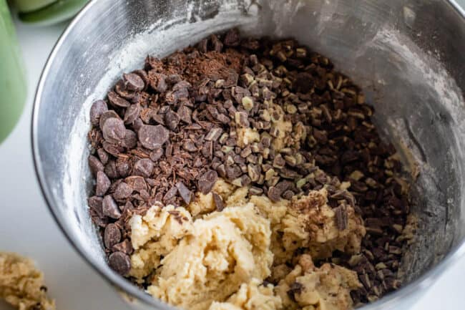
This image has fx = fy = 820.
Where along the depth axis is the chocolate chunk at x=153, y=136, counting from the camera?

It's 43.5 cm away.

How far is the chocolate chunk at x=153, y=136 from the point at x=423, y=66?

Roughly 15.1 cm in a straight line.

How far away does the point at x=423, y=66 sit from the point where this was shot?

The depth is 44.5 cm.

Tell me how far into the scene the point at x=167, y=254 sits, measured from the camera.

41.6 cm or so.

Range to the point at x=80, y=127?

Depth: 42.3 cm.

